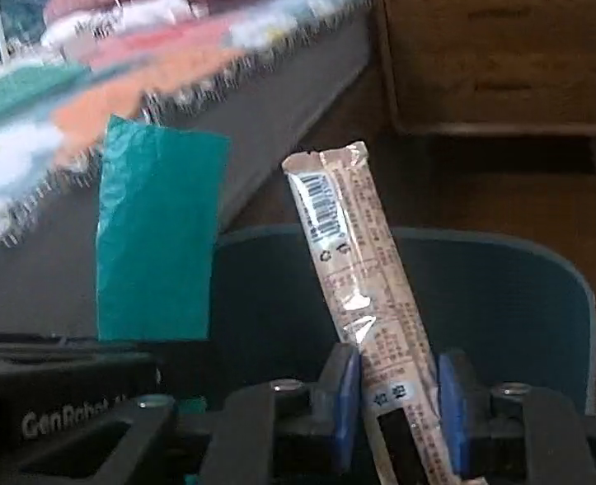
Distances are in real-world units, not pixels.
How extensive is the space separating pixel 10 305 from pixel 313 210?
1.109 ft

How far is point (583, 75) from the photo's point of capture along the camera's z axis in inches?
42.13

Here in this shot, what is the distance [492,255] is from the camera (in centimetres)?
29.7

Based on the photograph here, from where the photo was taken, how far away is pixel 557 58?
107.4cm

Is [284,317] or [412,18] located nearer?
[284,317]

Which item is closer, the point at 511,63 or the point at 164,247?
the point at 164,247

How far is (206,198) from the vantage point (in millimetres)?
204

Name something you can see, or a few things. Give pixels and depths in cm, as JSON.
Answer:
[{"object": "long tan snack wrapper", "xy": [354, 258], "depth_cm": 15.9}, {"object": "wooden floor", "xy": [499, 200], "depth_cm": 118.8}]

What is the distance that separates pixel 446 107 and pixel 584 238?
0.398 metres

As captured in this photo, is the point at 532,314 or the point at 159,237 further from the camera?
the point at 532,314

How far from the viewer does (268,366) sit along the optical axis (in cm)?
37.7

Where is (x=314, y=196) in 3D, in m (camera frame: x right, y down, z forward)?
(0.004, -0.013, 0.170)

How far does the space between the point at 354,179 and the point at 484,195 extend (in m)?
1.111

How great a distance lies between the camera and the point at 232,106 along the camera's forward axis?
0.707 meters

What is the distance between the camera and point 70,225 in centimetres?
47.9

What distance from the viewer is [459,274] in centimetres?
31.3

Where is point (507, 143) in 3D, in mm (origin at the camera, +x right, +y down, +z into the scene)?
(476, -227, 1338)

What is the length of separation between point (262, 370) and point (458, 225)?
2.794ft
